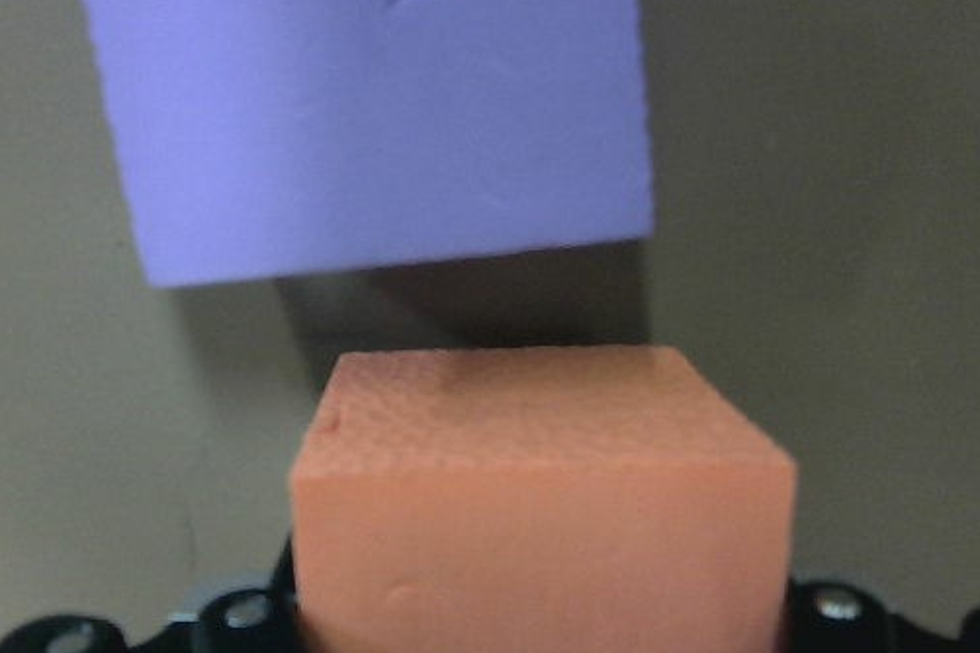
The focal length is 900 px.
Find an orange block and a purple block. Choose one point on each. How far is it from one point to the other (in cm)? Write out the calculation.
Orange block: at (542, 554), depth ≈ 10.8 cm
Purple block: at (364, 47), depth ≈ 9.7 cm
Gap in the image plane ≈ 6.1 cm
Depth gap = 10.8 − 9.7 = 1.1 cm
Total distance = √(gap in the image plane² + depth gap²) = √(6.1² + 1.1²) = 6.2 cm
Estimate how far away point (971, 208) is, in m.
0.16
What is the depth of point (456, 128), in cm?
9.9
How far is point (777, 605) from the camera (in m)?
0.11
